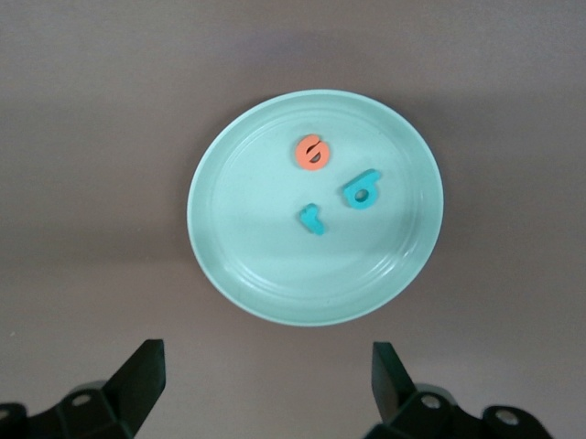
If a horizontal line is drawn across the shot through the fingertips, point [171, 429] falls below it.
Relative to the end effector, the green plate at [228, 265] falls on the left.
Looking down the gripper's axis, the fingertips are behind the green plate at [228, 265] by 0.14 m.
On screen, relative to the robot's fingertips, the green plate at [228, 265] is higher.
